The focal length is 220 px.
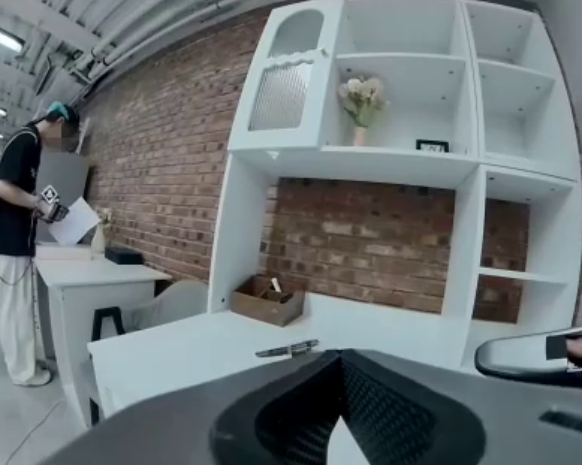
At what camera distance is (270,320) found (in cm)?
66.7

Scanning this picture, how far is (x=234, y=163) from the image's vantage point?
0.714 meters

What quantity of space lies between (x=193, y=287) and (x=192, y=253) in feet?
0.784

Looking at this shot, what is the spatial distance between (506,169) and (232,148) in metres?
0.752

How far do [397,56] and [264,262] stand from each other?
0.891m

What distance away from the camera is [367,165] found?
1.999ft

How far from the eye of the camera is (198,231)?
3.820 ft

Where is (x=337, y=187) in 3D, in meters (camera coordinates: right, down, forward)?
(0.179, -0.179, 0.868)

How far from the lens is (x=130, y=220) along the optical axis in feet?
4.854

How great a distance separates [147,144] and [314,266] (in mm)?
1500

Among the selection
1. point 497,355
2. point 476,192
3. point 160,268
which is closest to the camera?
point 497,355

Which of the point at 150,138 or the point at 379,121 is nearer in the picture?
the point at 379,121

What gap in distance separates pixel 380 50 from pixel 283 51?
1.394ft

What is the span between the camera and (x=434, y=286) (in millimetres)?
680

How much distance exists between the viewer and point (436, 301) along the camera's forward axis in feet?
2.204

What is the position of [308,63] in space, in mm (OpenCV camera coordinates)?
(37, -525, 613)

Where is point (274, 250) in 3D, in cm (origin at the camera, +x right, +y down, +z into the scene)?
(-7.0, 7.6, 96.0)

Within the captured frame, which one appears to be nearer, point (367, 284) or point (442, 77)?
point (442, 77)

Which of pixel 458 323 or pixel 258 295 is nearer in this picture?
pixel 458 323

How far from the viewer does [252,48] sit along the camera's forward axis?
1179 millimetres

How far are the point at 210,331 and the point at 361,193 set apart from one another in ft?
2.242

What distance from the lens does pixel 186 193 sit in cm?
123.7

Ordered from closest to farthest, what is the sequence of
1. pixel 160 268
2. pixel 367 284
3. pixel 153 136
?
pixel 367 284
pixel 160 268
pixel 153 136
